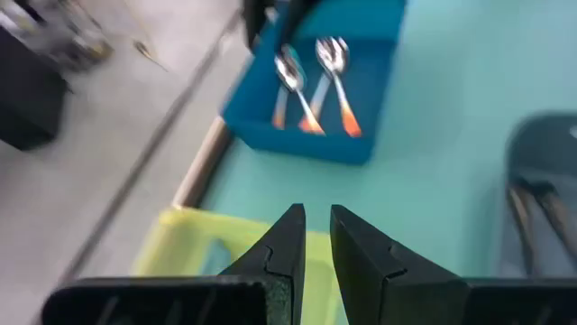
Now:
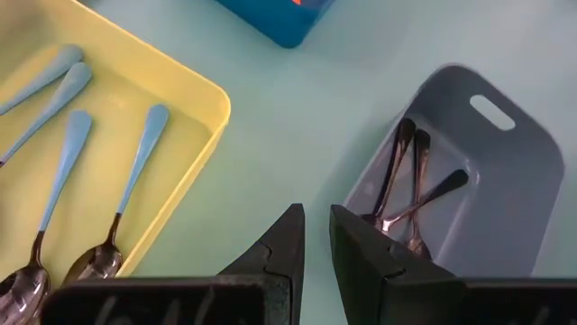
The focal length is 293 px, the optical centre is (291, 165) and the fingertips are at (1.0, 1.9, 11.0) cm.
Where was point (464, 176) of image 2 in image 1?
out of view
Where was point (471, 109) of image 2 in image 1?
[573, 139]
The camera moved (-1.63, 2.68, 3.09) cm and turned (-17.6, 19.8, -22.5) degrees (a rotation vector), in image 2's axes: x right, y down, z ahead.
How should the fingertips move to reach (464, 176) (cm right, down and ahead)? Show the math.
In image 1: out of view, so can't triangulate
Depth by eye: about 30.7 cm
Right of the camera: about 18.4 cm
Down from the camera: about 1.2 cm
From the fingertips = (right, down, depth) - fingertips = (18.4, 1.2, 30.7) - (1.0, 1.9, 11.0) = (17.4, -0.7, 19.7) cm
Would closing now pinch that exact spot? no
